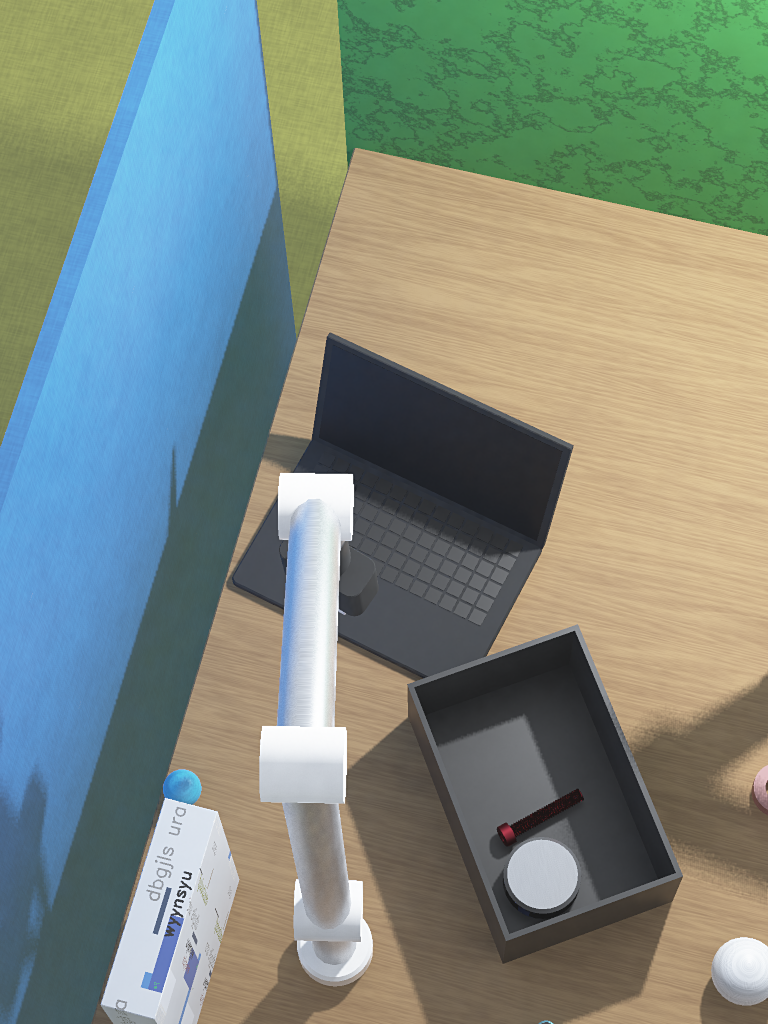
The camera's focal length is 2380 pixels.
Relative to the camera, the ball at pixel (182,787) sits at a depth of 2.6m.
The can at pixel (541,877) is at a depth of 2.6m.
When pixel (323,189) and pixel (650,611) are compared by camera distance, the farther is pixel (323,189).
The range from the camera to the bolt at pixel (537,817) is 2.6m.
Along the camera's viewing axis, pixel (349,368) is 2.7m out.
Pixel (172,323) sits 2.7m from the camera.
In the real scene, the bolt at pixel (537,817) and the ball at pixel (182,787) are separated by 0.4m, point to point.
